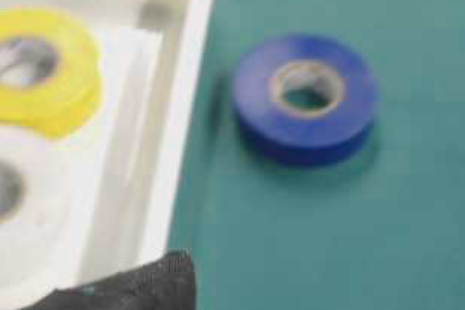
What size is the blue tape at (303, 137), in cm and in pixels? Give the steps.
Real span ~ 7.2 cm
Opposite edges: (234, 101), (376, 101)
Span in the image = 376 - 234 = 142 px
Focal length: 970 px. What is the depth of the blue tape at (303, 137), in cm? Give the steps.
Distance from the camera = focal length * real span / span in the image = 970 * 7.2 / 142 = 49.2 cm
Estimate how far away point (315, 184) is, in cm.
49.0
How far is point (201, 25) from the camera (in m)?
0.479
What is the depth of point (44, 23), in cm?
49.2
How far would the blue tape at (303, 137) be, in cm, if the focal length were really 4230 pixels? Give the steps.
Distance from the camera = focal length * real span / span in the image = 4230 * 7.2 / 142 = 214.5 cm
